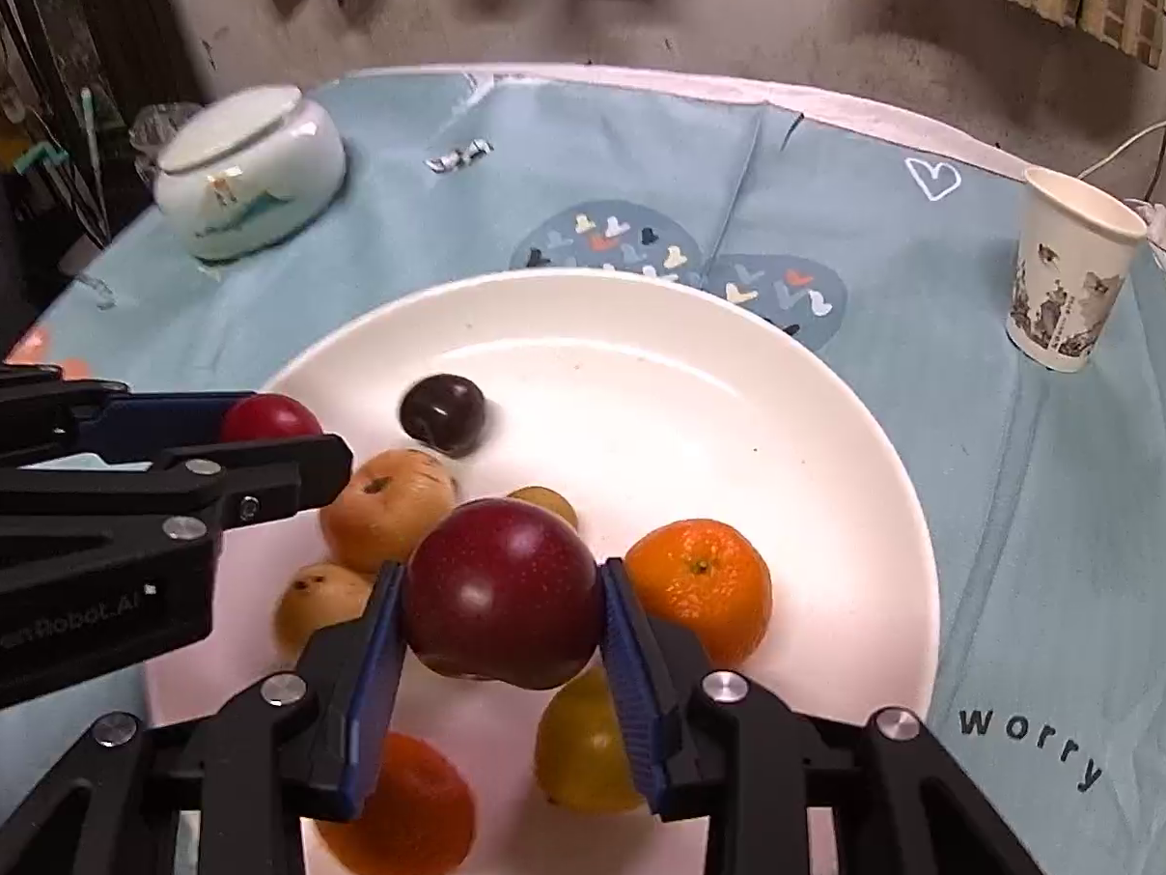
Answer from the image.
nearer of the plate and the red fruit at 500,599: The red fruit.
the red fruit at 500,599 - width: 0.04 meters.
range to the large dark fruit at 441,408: 0.21 meters.
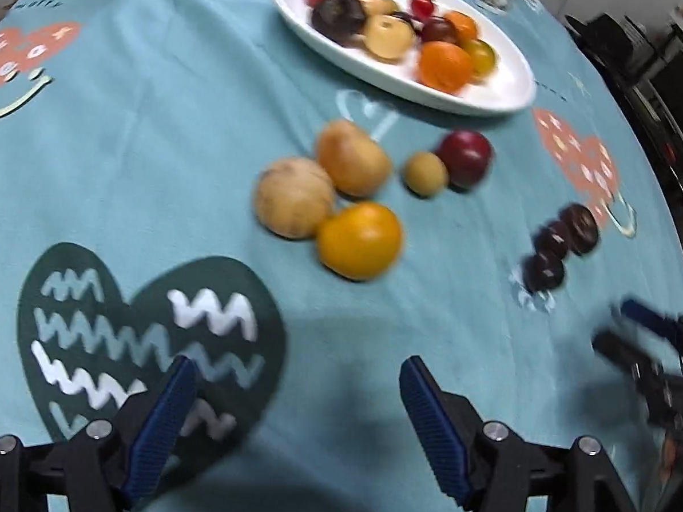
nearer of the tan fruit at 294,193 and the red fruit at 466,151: The tan fruit.
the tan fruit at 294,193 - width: 0.04 meters.
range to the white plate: 0.25 meters.
